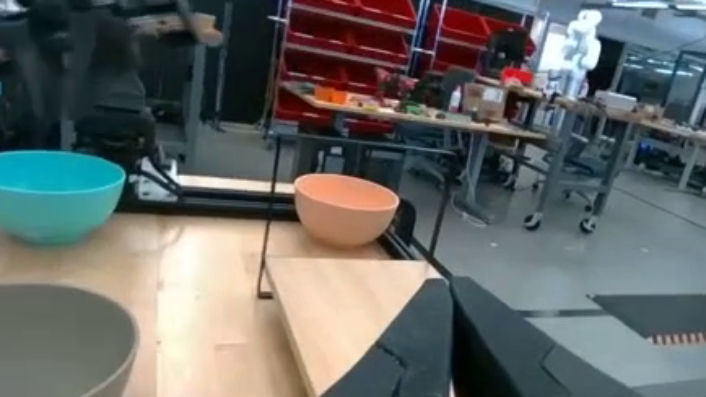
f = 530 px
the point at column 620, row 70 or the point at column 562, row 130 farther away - The point at column 620, row 70
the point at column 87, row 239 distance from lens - 0.63 m
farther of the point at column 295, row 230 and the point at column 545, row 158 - The point at column 545, row 158
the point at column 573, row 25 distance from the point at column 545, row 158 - 1.03 m
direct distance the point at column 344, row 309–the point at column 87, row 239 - 0.34 m
